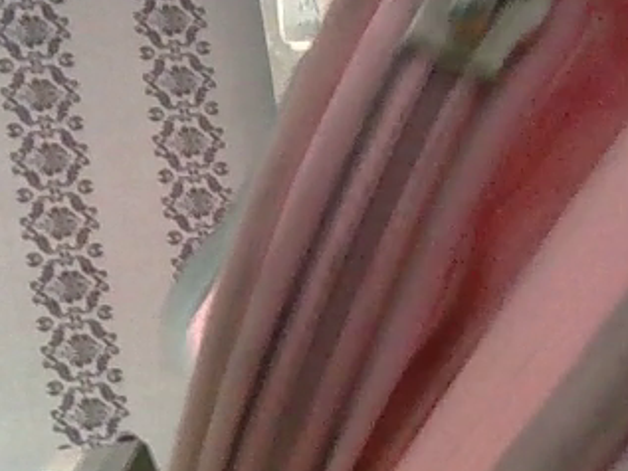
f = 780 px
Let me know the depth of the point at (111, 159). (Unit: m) Seen from the camera, the point at (111, 159) lies at a depth of 0.720 m.
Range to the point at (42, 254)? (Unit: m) The camera sees the point at (42, 254) at a depth of 0.694 m.
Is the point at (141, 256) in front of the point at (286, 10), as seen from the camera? no
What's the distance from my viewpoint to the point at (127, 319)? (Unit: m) The distance from the camera to the point at (127, 319) is 0.721 m.
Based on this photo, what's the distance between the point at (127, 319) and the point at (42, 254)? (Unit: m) The vector from the point at (127, 319) to the point at (42, 254) has a length of 0.100 m.
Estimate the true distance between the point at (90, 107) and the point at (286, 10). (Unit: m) Measured point to point, the point at (90, 107) and the point at (286, 10) are 0.252 m apart.
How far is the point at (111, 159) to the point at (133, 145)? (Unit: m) The estimated distance from the point at (133, 145) to the point at (111, 159) is 0.025 m.
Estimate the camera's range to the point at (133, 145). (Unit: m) The estimated depth of the point at (133, 145) from the camera is 0.728 m.
